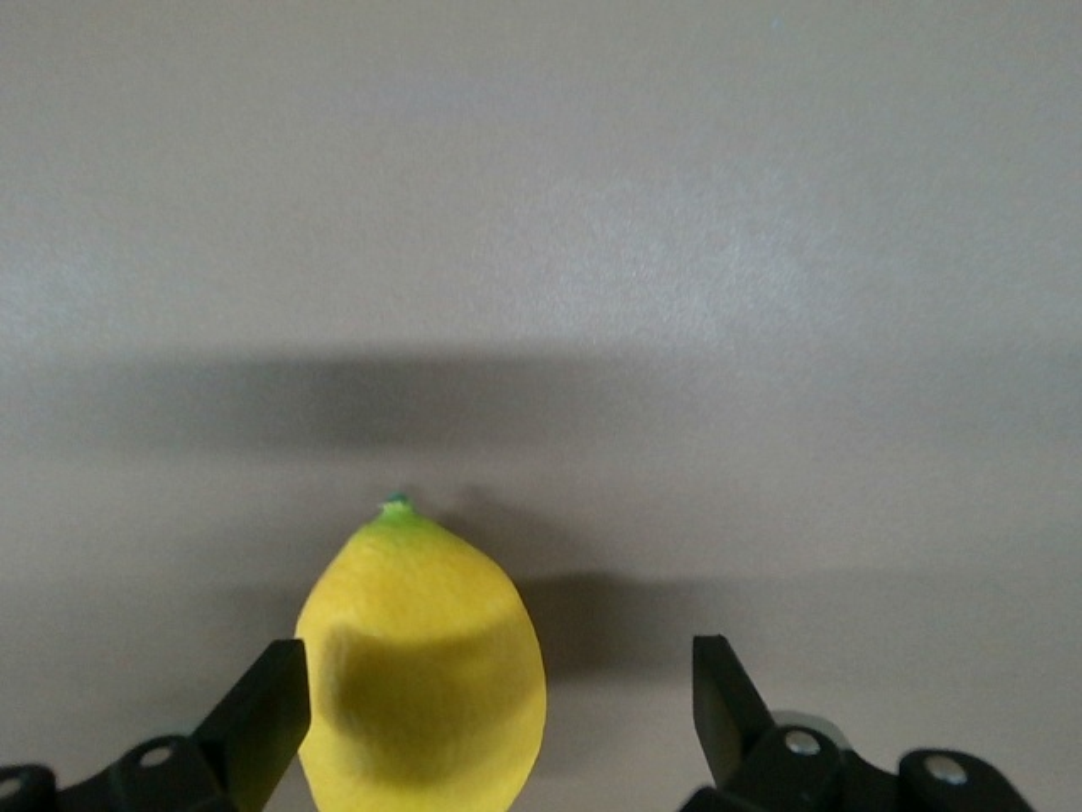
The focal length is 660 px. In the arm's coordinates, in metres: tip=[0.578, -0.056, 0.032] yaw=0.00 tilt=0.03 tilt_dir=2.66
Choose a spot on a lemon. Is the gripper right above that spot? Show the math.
Lemon: pixel (426, 658)
Spot straight below the gripper: (502, 647)
Gap right in the picture ≈ -0.017 m
Gap up in the picture ≈ 0.002 m
Picture right, in the arm's axes = (cos(yaw), sin(yaw)) = (cos(0.00), sin(0.00)) = (1.000, 0.000)
Picture up, in the arm's axes = (-sin(yaw), cos(yaw)) = (0.000, 1.000)
Move = gap right * picture right + gap up * picture up = -0.017 * (1.000, 0.000) + 0.002 * (0.000, 1.000) = (-0.017, 0.002) m
Target = tip + move = (0.578, -0.056) + (-0.017, 0.002) = (0.561, -0.054) m
Length of the move = sqrt((-0.017)^2 + 0.002^2) = 0.017 m
Lined up (within 0.02 m)? 0.017 < 0.02, so yes
